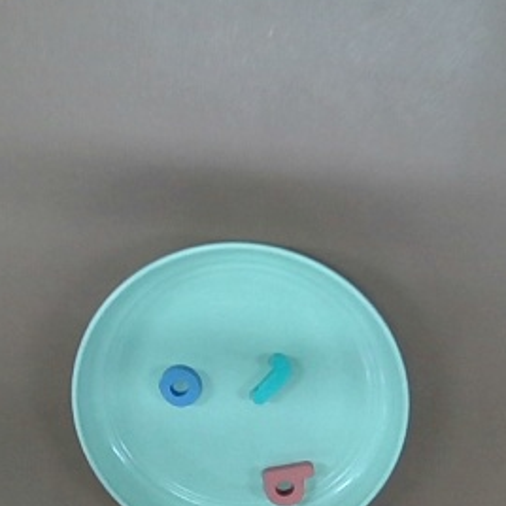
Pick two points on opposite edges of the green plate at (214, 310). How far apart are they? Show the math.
Real size ≈ 19.7 cm
Edges: (72, 399), (406, 399)
Size in pixels = 406 − 72 = 334 px
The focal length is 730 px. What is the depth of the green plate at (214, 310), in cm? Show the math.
Distance from the camera = focal length × real size ÷ size in pixels = 730 × 19.7 ÷ 334 = 43.1 cm
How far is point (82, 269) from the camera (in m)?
0.44
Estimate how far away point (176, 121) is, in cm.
41.7
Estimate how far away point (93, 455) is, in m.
0.45
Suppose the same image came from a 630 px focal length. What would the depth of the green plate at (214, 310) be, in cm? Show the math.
Distance from the camera = focal length × real size ÷ size in pixels = 630 × 19.7 ÷ 334 = 37.2 cm
